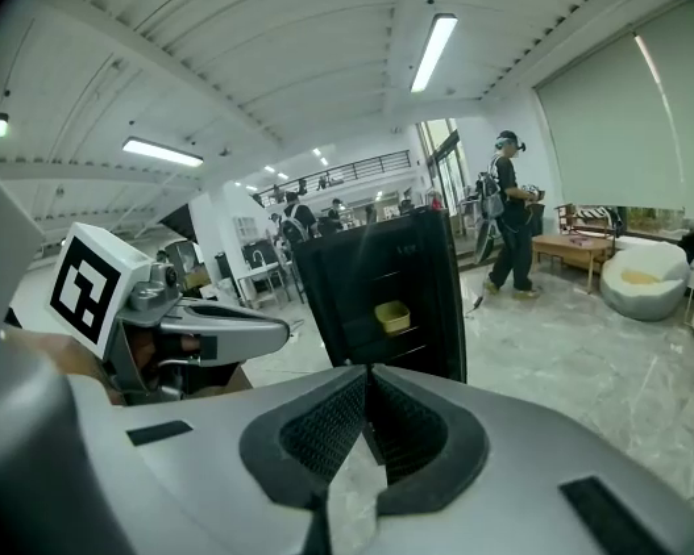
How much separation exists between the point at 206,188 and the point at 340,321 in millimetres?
4228

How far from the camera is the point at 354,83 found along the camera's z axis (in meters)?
1.933

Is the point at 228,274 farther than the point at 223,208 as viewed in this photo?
Yes

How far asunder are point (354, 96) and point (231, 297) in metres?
4.019

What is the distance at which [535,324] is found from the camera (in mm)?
1194

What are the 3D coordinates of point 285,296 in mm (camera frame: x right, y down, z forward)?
(-1252, 388, 3987)

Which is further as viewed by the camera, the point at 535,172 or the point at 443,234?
the point at 535,172

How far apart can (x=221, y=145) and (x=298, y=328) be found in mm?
2980

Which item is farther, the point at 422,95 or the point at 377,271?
the point at 422,95

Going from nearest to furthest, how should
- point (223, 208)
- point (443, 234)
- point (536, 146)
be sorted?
point (443, 234) < point (536, 146) < point (223, 208)

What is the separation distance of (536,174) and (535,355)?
274.0cm

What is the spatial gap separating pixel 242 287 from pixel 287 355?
2.237 m

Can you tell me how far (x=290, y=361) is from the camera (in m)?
1.888

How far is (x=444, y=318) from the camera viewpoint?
1.799ft

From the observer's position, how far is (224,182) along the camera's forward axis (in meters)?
3.391

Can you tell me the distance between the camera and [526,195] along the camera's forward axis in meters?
1.250

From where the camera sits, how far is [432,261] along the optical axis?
20.42 inches

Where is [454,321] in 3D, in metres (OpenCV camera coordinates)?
(0.320, 0.135, 0.539)

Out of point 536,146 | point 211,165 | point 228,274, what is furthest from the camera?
point 228,274

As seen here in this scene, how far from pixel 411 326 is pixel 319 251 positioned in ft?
1.379

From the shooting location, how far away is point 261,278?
3.732 meters

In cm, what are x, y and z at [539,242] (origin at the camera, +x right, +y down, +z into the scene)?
(231.2, -40.8, 175.9)

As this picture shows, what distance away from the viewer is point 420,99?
2.452 meters
